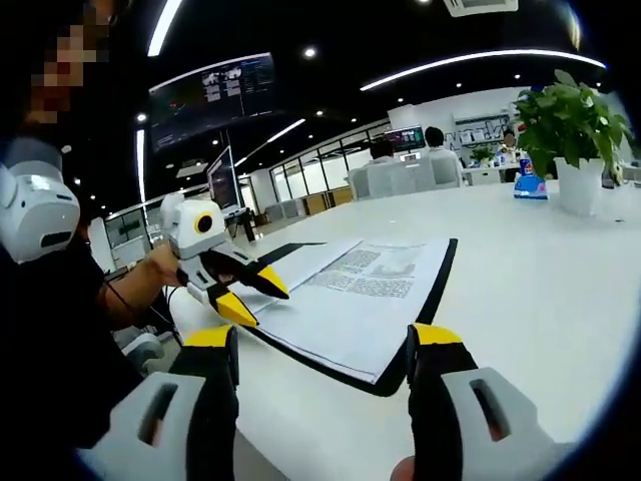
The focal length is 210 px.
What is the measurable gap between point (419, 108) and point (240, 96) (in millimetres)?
4935

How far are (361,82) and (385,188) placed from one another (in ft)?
10.915

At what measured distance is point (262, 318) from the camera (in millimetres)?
255

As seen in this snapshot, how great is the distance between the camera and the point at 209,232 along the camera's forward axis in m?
0.248

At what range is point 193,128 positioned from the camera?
681 mm

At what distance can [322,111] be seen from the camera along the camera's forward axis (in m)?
4.191

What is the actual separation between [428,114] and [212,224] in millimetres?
5392

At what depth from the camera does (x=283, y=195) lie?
18.654 feet

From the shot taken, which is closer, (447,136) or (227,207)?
(227,207)

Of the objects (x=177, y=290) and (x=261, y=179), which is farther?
(x=261, y=179)

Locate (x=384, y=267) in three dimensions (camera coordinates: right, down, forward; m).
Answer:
(0.095, 0.046, 0.310)

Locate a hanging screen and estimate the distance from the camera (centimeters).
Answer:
(210, 100), 67.0 centimeters

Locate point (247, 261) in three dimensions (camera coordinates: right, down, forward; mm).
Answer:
(-97, 31, 263)

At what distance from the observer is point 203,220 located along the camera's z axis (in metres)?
0.234

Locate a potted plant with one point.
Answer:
(571,120)

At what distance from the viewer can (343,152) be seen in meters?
5.449

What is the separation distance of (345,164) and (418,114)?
2430 mm

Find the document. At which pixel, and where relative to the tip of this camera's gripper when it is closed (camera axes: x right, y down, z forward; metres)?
(351, 291), offset (0.027, 0.015, 0.141)

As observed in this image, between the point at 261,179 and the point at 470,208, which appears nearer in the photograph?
the point at 470,208

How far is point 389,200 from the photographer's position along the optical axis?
1050mm
